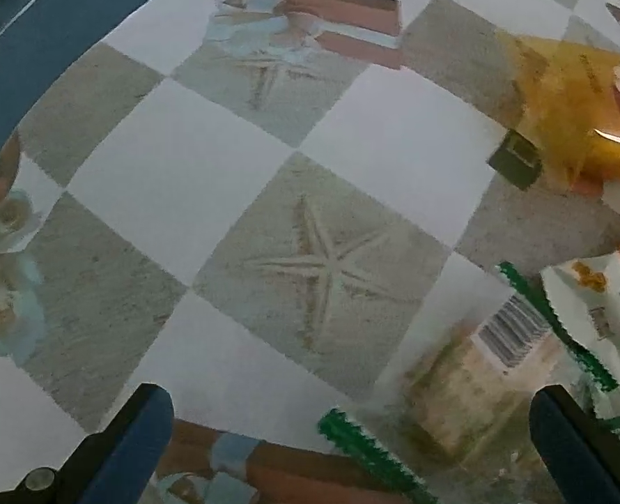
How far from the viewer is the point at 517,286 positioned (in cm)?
13.6

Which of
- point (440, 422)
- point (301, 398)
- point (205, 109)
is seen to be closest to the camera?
point (440, 422)

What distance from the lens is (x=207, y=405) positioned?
4.92 inches

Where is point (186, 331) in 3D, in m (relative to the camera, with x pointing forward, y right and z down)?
(0.132, -0.040, 0.025)

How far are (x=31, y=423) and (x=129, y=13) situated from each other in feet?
0.606

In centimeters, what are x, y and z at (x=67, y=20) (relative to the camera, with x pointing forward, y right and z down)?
(17.4, -12.9, -12.1)

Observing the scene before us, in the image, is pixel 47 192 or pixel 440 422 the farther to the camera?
pixel 47 192

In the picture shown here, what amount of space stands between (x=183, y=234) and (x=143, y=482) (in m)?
0.082

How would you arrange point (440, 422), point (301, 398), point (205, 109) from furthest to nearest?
point (205, 109) → point (301, 398) → point (440, 422)

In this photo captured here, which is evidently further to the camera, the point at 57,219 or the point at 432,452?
the point at 57,219

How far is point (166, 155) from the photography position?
15.0 cm

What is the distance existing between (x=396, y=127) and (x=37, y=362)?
0.522 ft

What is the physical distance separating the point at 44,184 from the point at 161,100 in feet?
0.191

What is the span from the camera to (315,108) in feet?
0.519

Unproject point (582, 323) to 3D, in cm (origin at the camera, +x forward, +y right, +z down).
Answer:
(12.7, 9.5, 2.5)

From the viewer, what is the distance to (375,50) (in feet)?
0.554

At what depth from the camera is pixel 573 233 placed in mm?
146

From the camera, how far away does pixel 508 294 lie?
0.452ft

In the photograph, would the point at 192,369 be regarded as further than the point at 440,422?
Yes

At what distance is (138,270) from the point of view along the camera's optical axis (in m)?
0.137

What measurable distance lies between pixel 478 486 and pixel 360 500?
0.040m

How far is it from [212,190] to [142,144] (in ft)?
0.119

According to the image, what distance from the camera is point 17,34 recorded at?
172mm
